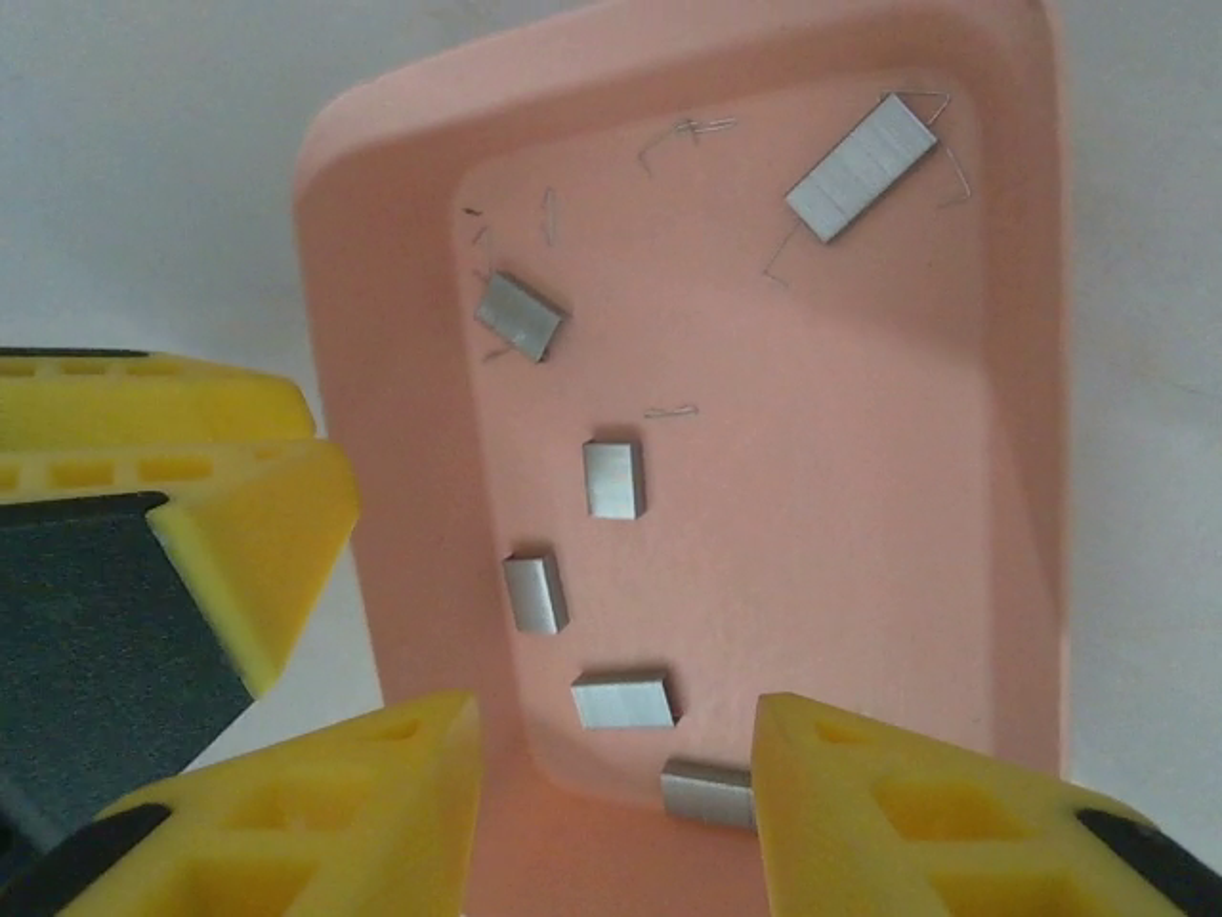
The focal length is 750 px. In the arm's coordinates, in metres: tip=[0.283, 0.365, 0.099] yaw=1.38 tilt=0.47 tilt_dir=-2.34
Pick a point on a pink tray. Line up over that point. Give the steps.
Pink tray: at (846, 543)
Where the gripper would land: (759, 536)
Gap right in the image ~ 0.019 m
Gap up in the image ~ 0.001 m
Image right, in the arm's axes = (cos(yaw), sin(yaw)) = (cos(1.38), sin(1.38)) = (0.190, 0.982)
Image up, in the arm's axes = (-sin(yaw), cos(yaw)) = (-0.982, 0.190)
Move = gap right * image right + gap up * image up = 0.019 * (0.190, 0.982) + 0.001 * (-0.982, 0.190) = (0.003, 0.019) m
Goal = tip + move = (0.283, 0.365) + (0.003, 0.019) = (0.286, 0.384) m
Length of the move = sqrt(0.003**2 + 0.019**2) = 0.019 m
Lined up already (within 0.02 m)? 0.019 < 0.02, so yes
